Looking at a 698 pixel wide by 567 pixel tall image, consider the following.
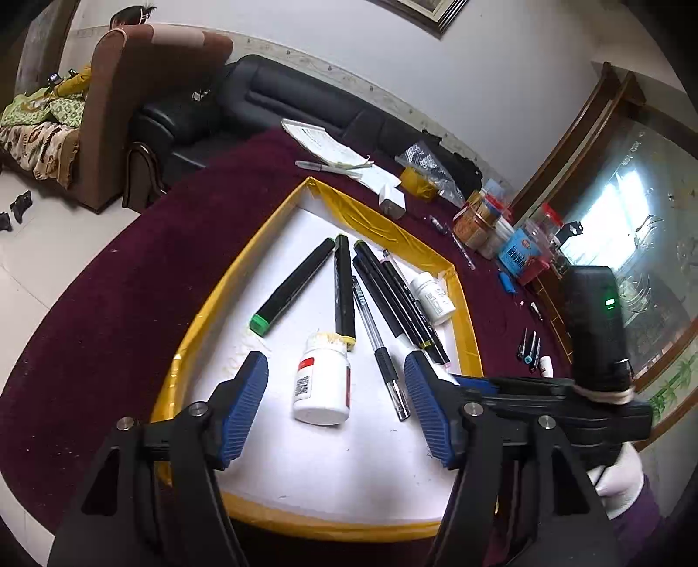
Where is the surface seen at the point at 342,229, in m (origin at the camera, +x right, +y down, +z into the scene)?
(0.008, -0.070, 0.328)

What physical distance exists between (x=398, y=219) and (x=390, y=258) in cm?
16.5

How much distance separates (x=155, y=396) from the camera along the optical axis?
11.5cm

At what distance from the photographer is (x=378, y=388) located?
19.8 cm

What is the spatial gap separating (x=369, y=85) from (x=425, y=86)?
1.194 feet

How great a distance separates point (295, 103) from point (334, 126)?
263 mm

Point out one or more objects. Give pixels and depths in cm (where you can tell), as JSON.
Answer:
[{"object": "white wall", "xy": [480, 66]}, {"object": "silver pen", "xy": [314, 166], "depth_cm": 42.4}, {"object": "blue tub", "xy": [519, 257], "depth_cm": 56.9}, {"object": "yellow tape roll", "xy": [417, 189], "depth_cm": 62.5}]

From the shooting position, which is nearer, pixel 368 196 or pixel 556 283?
pixel 368 196

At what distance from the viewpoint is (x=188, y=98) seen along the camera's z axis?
95.0 centimetres

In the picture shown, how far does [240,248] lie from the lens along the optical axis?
223mm

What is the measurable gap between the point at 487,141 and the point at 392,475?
2024 millimetres

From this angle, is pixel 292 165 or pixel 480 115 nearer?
pixel 292 165

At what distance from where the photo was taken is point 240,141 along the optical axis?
1.18 metres

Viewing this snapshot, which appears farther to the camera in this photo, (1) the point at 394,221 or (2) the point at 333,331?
(1) the point at 394,221

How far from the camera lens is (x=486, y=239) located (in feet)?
1.85

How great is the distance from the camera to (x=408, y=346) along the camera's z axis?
9.58 inches

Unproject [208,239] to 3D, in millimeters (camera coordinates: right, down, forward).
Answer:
(-110, -40, 210)

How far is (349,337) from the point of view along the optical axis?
204 millimetres
